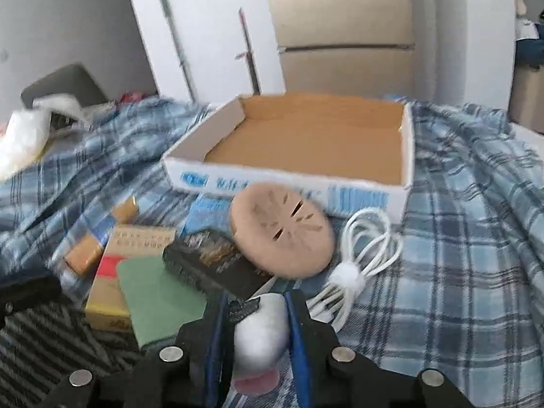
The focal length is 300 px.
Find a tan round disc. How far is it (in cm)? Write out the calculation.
Pixel: (281, 232)
Opposite edges: (230, 206), (331, 256)
Apparent span = √((331 − 230)² + (256 − 206)²) = 113 px
Physical span ≈ 7.7 cm
Depth = focal length × physical span ÷ apparent span = 300 × 7.7 ÷ 113 = 20.4 cm
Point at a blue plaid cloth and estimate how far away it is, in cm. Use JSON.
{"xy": [490, 296], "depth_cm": 15.9}
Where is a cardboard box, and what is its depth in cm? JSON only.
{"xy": [344, 150], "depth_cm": 32.8}
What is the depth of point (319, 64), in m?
1.002
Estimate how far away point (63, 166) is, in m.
0.377
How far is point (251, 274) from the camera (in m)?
0.184
